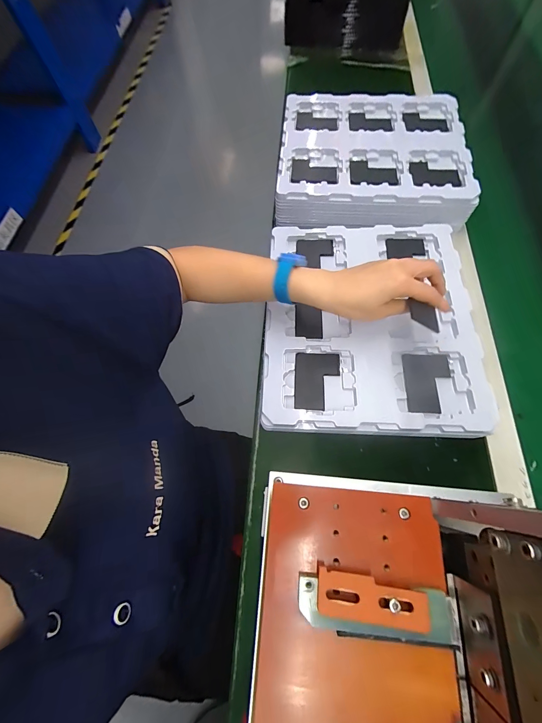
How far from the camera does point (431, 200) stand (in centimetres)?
45.2

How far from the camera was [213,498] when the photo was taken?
1.611 ft

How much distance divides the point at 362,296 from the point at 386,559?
9.59 inches

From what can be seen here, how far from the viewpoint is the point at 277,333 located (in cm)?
39.4

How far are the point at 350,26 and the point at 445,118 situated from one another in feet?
1.491

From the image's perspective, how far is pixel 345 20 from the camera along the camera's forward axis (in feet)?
2.343

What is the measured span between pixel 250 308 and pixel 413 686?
0.530 m

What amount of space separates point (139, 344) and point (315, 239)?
1.083ft

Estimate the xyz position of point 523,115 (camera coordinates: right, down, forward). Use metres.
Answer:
(0.904, -0.878, 1.028)

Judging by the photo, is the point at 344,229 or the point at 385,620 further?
the point at 344,229

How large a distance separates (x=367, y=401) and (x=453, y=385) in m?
0.112

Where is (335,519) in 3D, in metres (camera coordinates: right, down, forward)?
(0.055, 0.135, 0.246)

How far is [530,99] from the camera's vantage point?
1.002m

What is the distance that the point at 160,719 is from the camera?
0.957 metres

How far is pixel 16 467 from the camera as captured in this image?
149 millimetres

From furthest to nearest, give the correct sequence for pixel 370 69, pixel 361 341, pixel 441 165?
pixel 370 69 → pixel 441 165 → pixel 361 341

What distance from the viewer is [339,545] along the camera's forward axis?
23.9cm

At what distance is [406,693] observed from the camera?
0.199 meters

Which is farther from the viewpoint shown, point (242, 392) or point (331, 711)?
point (242, 392)

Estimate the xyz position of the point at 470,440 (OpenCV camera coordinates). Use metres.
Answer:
(0.256, 0.101, 0.368)

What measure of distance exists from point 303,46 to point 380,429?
1.003 meters

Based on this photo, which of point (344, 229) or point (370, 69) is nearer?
point (344, 229)

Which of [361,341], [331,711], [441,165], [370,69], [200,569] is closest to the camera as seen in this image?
[331,711]
